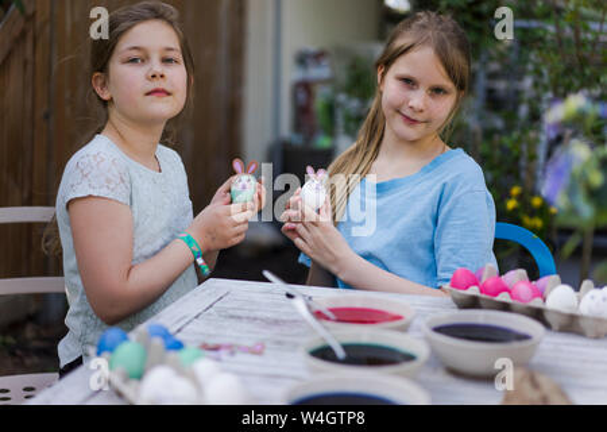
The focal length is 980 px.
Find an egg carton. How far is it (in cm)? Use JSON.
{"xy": [176, 367], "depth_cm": 104.7}
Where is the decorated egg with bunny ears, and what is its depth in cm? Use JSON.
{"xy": [243, 182], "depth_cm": 155.9}
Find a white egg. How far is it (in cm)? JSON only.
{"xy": [166, 388], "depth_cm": 100.6}
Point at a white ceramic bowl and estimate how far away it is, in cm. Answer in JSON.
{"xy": [359, 388], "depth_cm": 101.9}
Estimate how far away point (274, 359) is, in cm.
116.3
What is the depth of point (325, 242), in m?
1.613
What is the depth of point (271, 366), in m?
1.142
